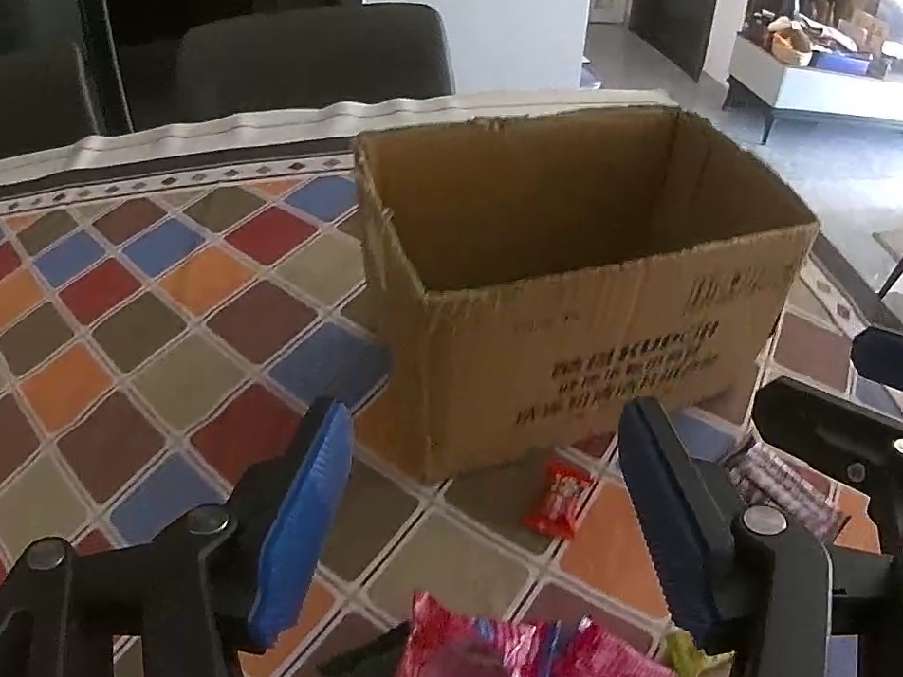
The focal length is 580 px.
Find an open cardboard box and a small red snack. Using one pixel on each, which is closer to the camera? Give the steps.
Open cardboard box: pixel (587, 280), depth ≈ 24.2 cm
Small red snack: pixel (561, 498), depth ≈ 30.3 cm
Depths: 24.2 < 30.3
Closer: open cardboard box
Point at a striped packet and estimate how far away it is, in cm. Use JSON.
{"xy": [786, 488], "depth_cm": 31.0}
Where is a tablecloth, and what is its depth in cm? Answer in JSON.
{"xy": [46, 337], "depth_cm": 37.9}
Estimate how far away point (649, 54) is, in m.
3.126
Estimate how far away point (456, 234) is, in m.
0.390
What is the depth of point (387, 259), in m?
0.270
